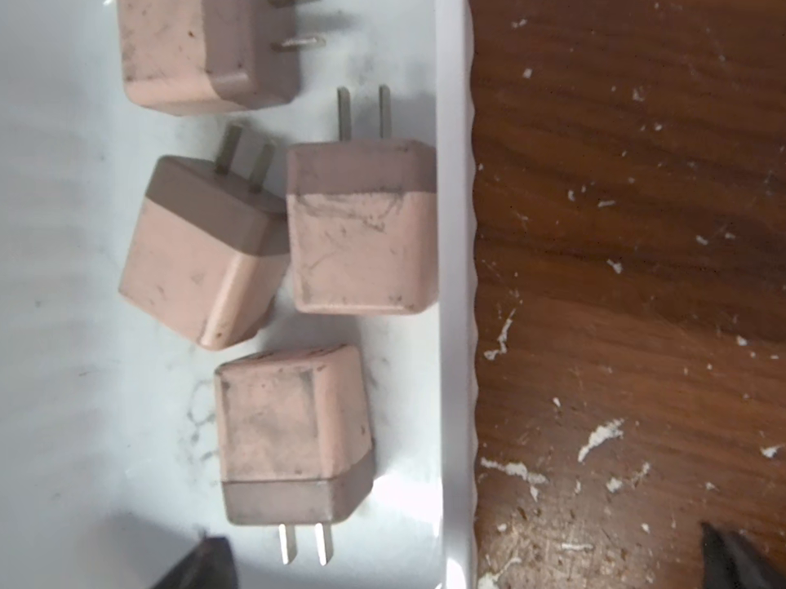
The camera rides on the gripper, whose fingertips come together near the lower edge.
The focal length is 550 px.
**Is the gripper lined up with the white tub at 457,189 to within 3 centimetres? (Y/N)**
N.

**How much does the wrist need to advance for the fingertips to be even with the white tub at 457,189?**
Approx. 3.8 centimetres.

